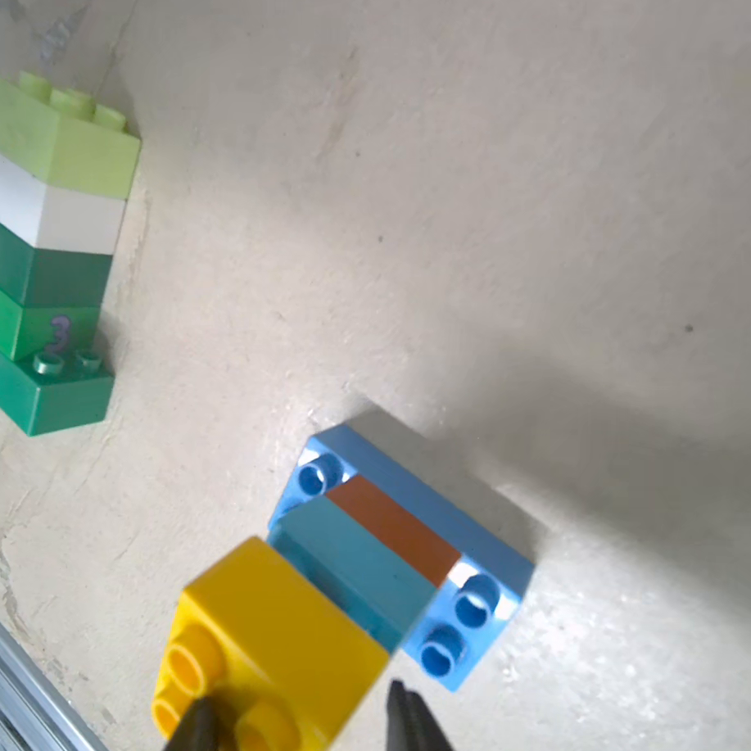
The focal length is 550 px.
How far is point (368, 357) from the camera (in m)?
0.15
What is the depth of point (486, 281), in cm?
13.6
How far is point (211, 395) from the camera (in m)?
0.19
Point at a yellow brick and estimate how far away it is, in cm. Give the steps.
Pixel: (268, 647)
Edges: (177, 613), (327, 748)
Size in the image = √((327 - 177)² + (748 - 613)²) = 202 px
Physical size ≈ 3.1 cm
Depth = focal length × physical size / size in the image = 550 × 3.1 / 202 = 8.4 cm
